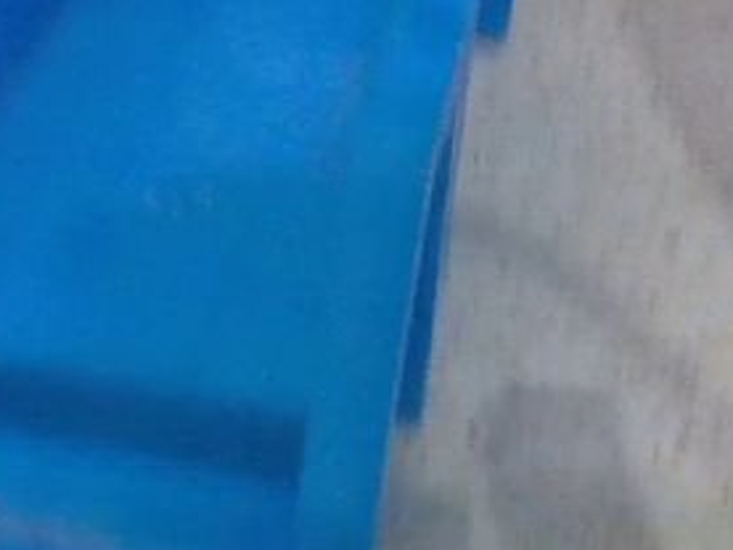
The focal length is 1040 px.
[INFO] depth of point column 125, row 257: 26.1 cm
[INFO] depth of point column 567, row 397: 23.8 cm
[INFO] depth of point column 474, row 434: 23.2 cm
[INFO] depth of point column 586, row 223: 27.1 cm
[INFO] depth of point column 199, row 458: 22.6 cm
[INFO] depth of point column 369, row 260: 13.9 cm
